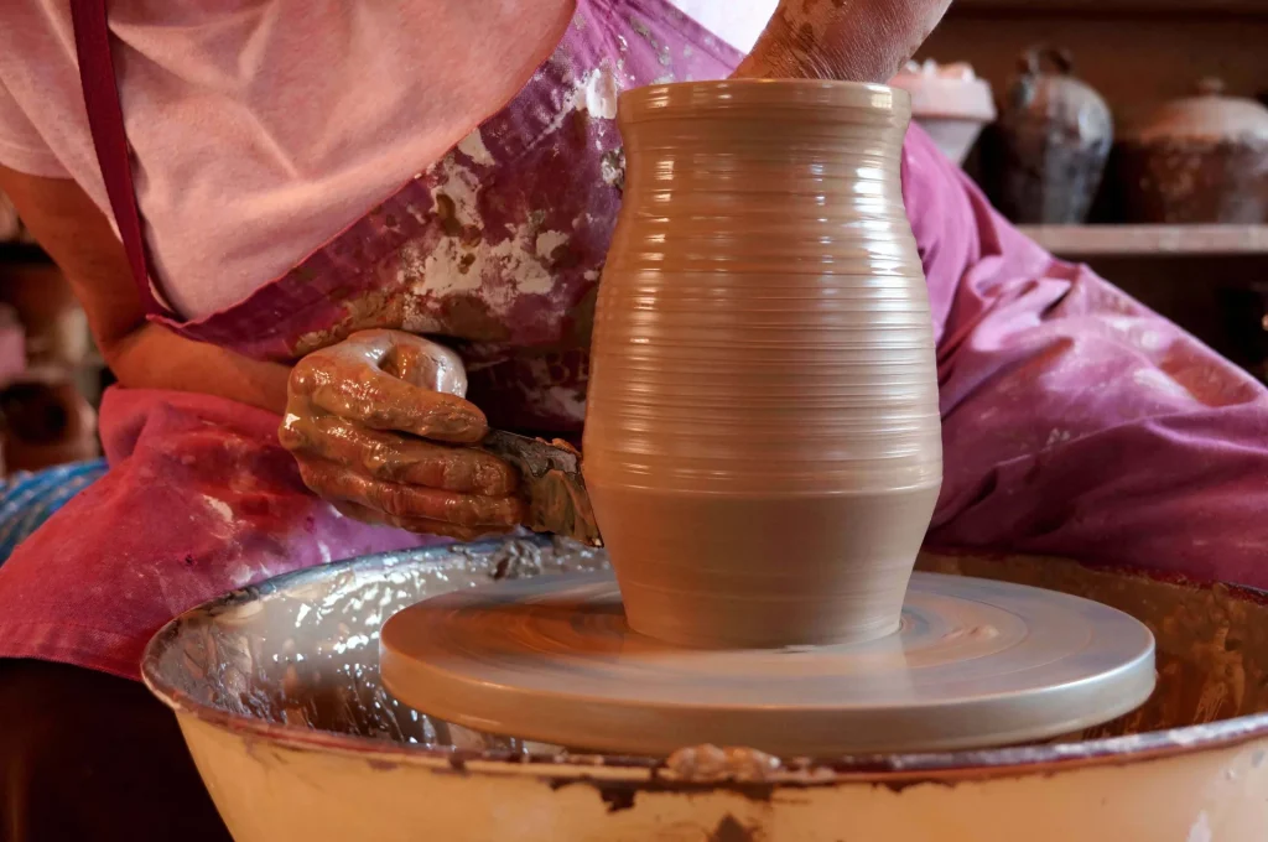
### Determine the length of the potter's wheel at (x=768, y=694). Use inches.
11.5 in

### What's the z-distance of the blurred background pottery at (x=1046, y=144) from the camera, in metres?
2.421 m

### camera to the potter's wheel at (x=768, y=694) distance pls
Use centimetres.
77.0 cm

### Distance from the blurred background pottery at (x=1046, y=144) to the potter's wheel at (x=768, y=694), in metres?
1.756 m

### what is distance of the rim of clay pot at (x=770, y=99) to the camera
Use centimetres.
80.8 cm

